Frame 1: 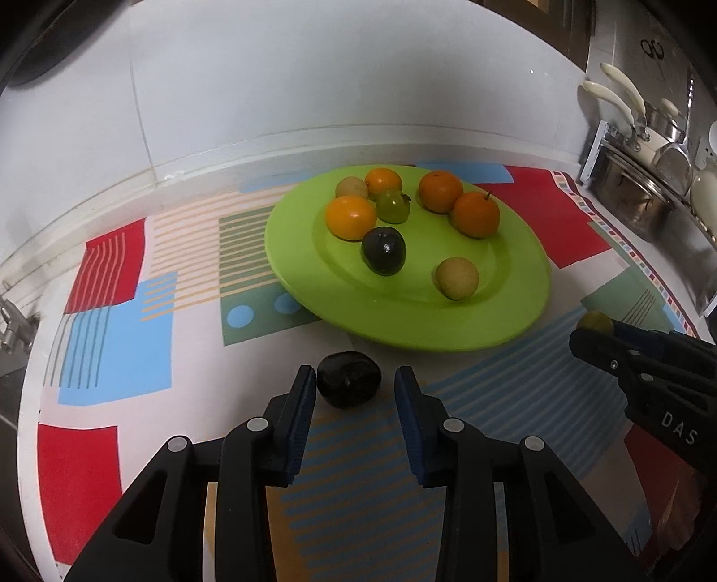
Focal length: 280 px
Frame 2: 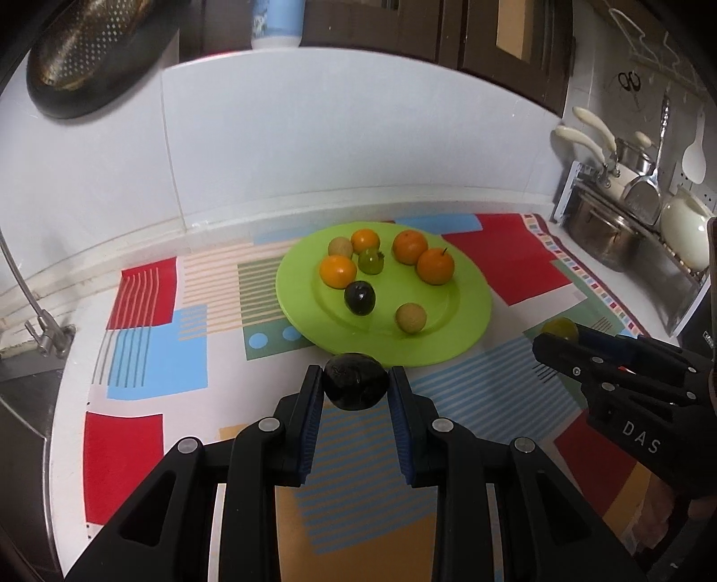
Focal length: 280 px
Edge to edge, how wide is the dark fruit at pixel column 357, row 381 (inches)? roughly 1.1 in
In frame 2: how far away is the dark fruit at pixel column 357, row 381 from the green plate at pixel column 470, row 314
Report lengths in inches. roughly 6.9 in
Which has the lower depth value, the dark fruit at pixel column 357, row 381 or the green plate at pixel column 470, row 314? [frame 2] the dark fruit
